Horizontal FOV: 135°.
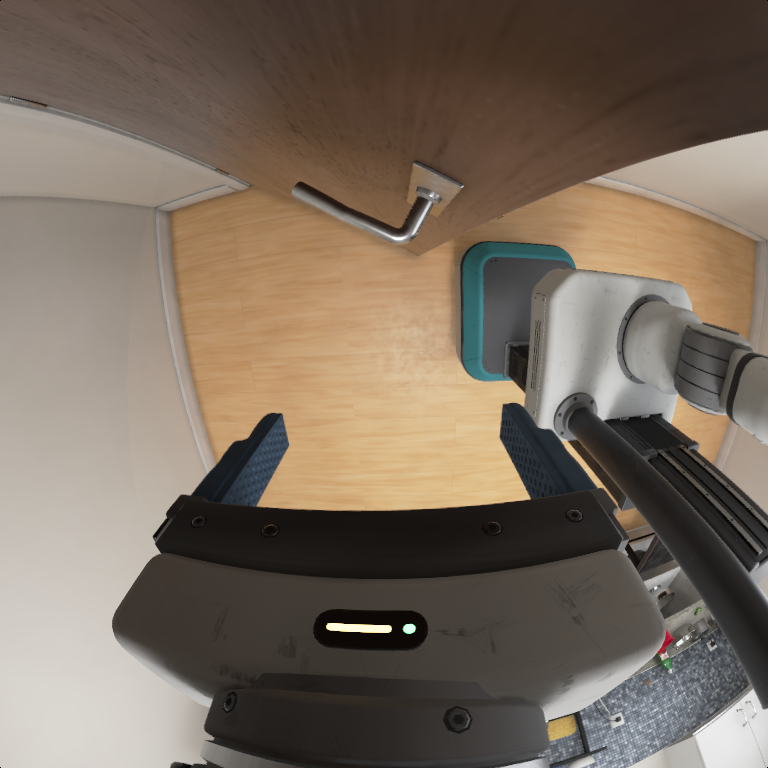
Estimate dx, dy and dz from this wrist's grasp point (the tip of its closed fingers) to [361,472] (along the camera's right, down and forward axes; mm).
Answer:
(-116, 419, 1419)

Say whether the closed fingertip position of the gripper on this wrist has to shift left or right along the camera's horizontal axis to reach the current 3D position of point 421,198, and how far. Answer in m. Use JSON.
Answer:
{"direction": "right", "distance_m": 0.029}

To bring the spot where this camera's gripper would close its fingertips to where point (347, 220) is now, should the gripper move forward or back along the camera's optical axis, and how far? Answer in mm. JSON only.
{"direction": "forward", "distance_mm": 102}

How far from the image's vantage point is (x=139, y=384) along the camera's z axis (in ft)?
3.506

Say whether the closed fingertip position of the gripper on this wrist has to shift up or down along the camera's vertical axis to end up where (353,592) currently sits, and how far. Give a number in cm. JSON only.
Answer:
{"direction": "down", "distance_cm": 1.7}

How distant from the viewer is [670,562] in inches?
54.24

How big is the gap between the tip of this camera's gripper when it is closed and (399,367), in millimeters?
1229

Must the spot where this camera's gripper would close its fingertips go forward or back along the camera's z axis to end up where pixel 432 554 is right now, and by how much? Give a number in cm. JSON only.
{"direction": "back", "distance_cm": 10.3}

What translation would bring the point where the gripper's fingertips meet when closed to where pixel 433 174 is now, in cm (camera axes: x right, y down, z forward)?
(3.2, -17.6, 4.3)

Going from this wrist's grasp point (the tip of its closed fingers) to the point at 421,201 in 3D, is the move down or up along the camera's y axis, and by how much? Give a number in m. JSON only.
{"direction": "up", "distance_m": 0.183}

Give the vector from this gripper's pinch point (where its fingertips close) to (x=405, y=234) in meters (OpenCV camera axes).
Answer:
(0.015, -0.154, 0.106)

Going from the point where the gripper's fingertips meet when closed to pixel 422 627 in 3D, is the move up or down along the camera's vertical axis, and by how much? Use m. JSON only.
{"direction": "down", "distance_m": 0.018}

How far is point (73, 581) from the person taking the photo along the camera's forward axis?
561 mm

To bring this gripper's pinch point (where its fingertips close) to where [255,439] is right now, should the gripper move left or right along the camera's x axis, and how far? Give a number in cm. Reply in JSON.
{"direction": "left", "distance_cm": 6.1}

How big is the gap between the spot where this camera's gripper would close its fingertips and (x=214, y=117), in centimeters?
38.2

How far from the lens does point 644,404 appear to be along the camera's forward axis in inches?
19.21

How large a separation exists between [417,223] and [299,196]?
4.44 inches

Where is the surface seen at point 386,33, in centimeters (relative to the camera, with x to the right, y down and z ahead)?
(0.1, -12.6, 6.9)
